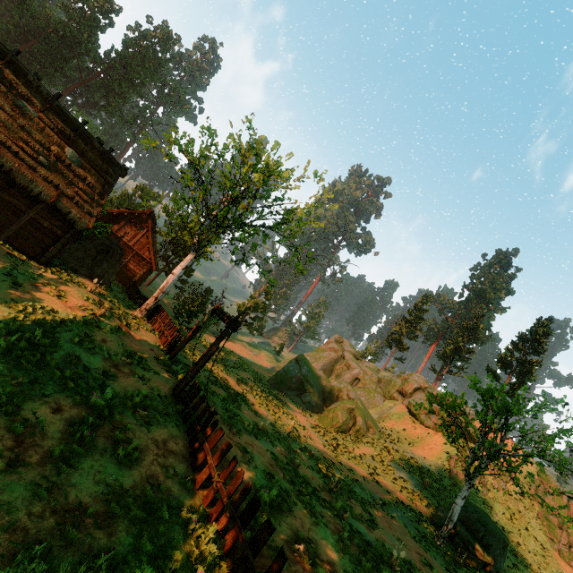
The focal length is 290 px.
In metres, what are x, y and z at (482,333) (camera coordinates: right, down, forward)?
(40.61, 9.76, 59.47)

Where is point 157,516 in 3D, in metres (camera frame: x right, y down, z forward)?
(-2.72, 4.83, 6.03)

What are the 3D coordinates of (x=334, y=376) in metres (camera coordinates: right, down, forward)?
(7.53, 14.14, 45.03)

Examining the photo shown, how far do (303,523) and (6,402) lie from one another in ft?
29.8

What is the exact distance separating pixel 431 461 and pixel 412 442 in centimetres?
260

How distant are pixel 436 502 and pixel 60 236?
30.9 meters

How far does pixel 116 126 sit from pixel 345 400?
86626mm

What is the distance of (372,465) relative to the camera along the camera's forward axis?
22328 mm

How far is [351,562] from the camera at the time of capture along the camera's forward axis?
902cm

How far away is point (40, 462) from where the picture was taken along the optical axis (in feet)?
19.8

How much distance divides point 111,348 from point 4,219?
1039cm

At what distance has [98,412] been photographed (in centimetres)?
800

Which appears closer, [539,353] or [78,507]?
[78,507]

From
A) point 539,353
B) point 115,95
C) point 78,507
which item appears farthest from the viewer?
point 115,95

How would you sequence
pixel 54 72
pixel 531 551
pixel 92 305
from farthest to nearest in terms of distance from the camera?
pixel 54 72 → pixel 531 551 → pixel 92 305

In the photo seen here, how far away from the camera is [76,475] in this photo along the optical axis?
6148mm

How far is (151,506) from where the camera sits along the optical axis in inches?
244

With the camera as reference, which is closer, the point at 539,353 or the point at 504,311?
the point at 539,353

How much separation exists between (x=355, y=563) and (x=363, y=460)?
15321 mm

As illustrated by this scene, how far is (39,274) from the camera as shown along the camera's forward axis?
13.4m

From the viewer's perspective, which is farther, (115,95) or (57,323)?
(115,95)

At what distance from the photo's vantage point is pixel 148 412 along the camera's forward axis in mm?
9062

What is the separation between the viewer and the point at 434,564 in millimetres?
13531
